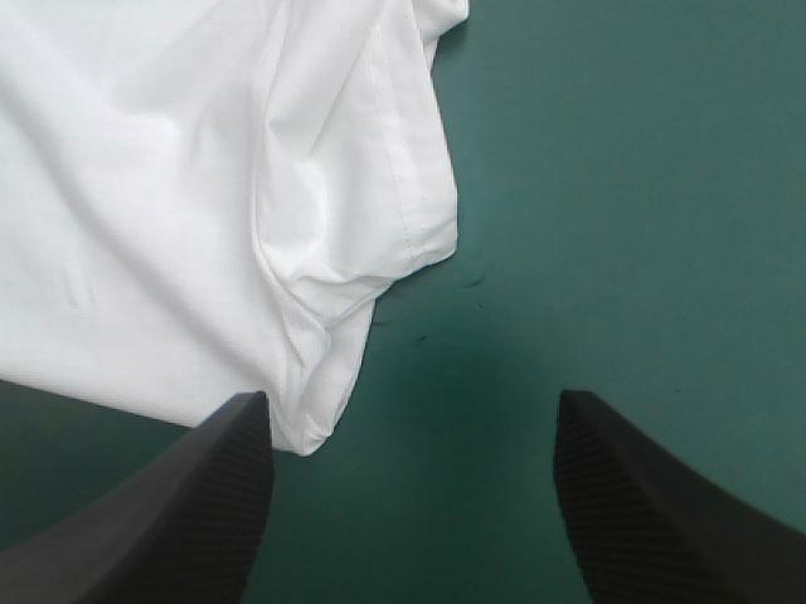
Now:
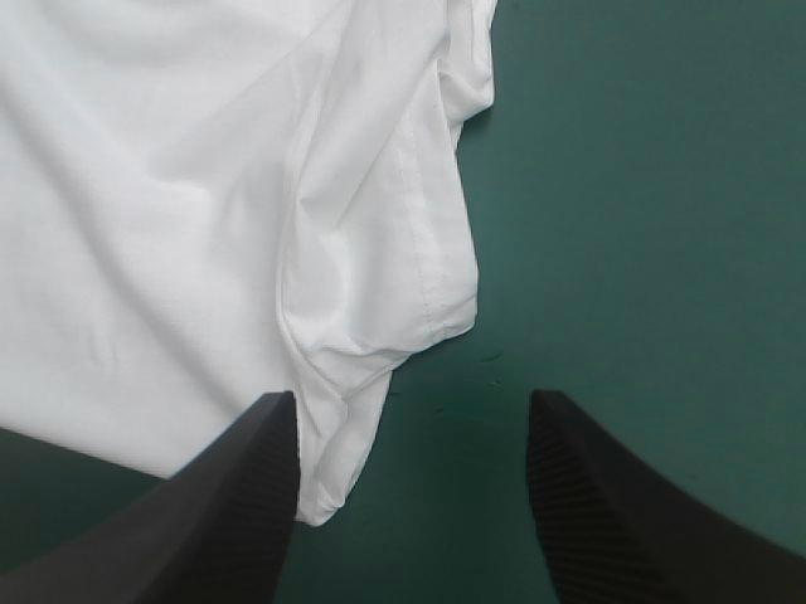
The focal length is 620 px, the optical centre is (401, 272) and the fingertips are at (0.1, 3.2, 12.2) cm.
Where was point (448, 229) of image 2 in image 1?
[425, 148]
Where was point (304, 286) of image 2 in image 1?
[279, 215]
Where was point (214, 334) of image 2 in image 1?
[191, 269]
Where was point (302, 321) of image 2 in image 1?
[280, 251]
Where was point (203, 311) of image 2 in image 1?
[178, 246]
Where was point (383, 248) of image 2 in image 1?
[359, 172]
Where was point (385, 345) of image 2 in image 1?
[366, 272]
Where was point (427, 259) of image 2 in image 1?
[404, 181]
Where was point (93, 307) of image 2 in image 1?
[66, 249]
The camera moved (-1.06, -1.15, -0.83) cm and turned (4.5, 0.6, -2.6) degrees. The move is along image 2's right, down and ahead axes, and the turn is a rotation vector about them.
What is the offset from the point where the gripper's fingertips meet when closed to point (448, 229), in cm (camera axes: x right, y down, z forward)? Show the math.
Match in image 1: (425, 148)
Lens distortion: small
With the camera's turn undone = (425, 148) rotated by (-4.5, -0.6, 2.6) degrees = (423, 199)
Parallax in y = 199 - 229 = -30 px
Pixels from centre = 199 - 272 = -73 px
Depth = (focal length · move down - pixels from centre · move ahead) / parallax = (620 · (-1.15) - (-73) · (-0.83)) / (-30) = (-713 - 60.59) / (-30) = -773.59 / (-30) = 25.8 cm
Right of the camera = (x - centre x) · depth / focal length = (448 - 401) · 25.8 / 620 = 2.0 cm
Down from the camera = (y - centre y) · depth / focal length = (229 - 272) · 25.8 / 620 = -1.8 cm
Offset = (right, down, depth) - fingertips = (2.0, -1.8, 25.8) - (0.1, 3.2, 12.2) = (1.9, -5.0, 13.6) cm
Would the fingertips close on that exact spot? no
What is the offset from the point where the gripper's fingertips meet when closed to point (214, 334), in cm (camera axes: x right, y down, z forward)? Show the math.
Match in image 1: (191, 269)
Lens distortion: small
With the camera's turn undone = (191, 269) rotated by (-4.5, -0.6, 2.6) degrees = (183, 308)
Parallax in x = 183 - 214 = -31 px
Pixels from centre = 183 - 401 = -218 px
Depth = (focal length · move right - pixels from centre · move ahead) / parallax = (620 · (-1.06) - (-218) · (-0.83)) / (-31) = (-657.2 - 180.94) / (-31) = -838.14 / (-31) = 27.0 cm
Right of the camera = (x - centre x) · depth / focal length = (214 - 401) · 27.0 / 620 = -8.1 cm
Down from the camera = (y - centre y) · depth / focal length = (334 - 272) · 27.0 / 620 = 2.7 cm
Offset = (right, down, depth) - fingertips = (-8.1, 2.7, 27.0) - (0.1, 3.2, 12.2) = (-8.2, -0.5, 14.8) cm
Would the fingertips close on that exact spot? no
